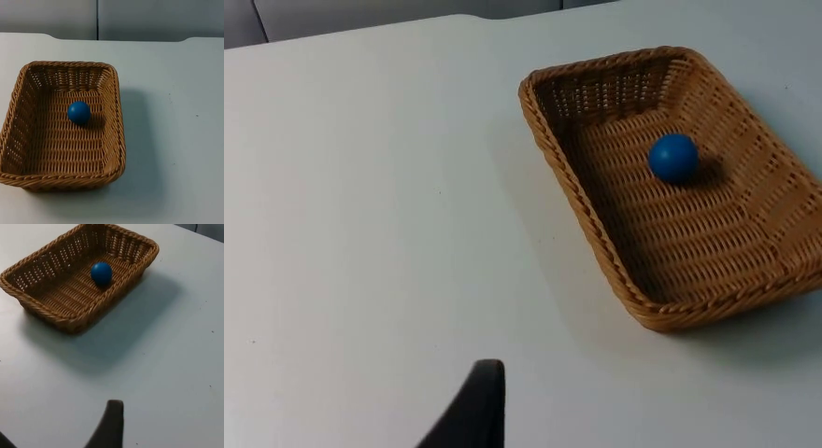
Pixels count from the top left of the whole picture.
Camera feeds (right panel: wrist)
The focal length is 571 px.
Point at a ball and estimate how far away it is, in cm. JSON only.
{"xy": [672, 156], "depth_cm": 51.5}
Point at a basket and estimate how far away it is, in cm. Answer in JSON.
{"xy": [583, 194], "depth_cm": 45.6}
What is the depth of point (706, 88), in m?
0.563
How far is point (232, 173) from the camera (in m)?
0.562
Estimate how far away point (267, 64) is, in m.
0.680
